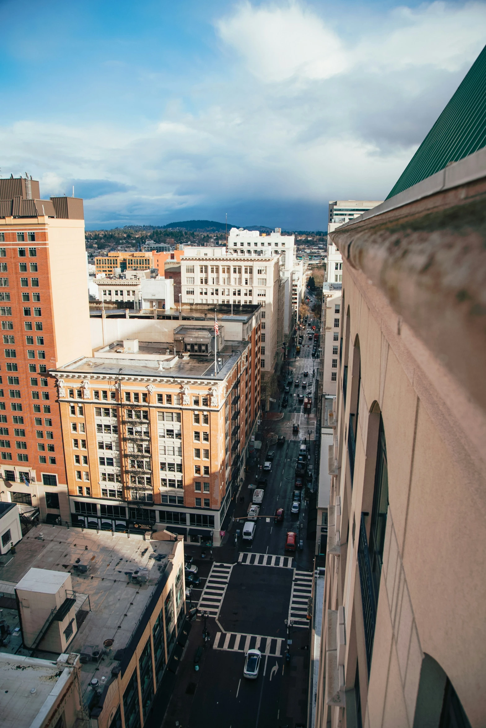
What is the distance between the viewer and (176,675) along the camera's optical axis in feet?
130

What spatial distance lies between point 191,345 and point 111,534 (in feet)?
95.2

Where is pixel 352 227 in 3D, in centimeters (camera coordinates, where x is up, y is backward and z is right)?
(215, -764, 174)

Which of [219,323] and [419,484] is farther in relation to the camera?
[219,323]

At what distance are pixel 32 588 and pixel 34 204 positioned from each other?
42985 millimetres

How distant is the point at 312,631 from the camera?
120ft

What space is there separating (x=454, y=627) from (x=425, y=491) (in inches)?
36.6

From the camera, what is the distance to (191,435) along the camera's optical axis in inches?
2095

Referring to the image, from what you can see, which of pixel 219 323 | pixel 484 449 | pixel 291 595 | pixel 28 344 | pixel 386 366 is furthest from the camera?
pixel 219 323

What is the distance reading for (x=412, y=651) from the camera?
405 cm

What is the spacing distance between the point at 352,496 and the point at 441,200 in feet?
30.2

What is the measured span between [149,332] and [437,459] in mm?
71113

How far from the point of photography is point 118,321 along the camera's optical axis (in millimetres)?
72938

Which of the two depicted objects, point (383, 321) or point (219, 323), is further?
point (219, 323)

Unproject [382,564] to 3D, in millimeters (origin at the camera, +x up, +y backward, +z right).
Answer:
(-2537, -6109, 1766)

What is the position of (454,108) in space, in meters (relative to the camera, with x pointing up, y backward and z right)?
(4.76, -9.02, 3.96)

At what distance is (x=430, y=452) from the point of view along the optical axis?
3.42m

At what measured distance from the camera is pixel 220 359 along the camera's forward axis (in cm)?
6122

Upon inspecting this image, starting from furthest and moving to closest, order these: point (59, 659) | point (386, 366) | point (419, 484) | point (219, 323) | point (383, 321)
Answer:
point (219, 323), point (59, 659), point (386, 366), point (419, 484), point (383, 321)

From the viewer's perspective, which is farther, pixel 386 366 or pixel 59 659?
pixel 59 659

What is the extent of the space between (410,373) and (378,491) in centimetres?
517

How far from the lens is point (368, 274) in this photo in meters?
2.69

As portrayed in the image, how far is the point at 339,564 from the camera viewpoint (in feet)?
46.9
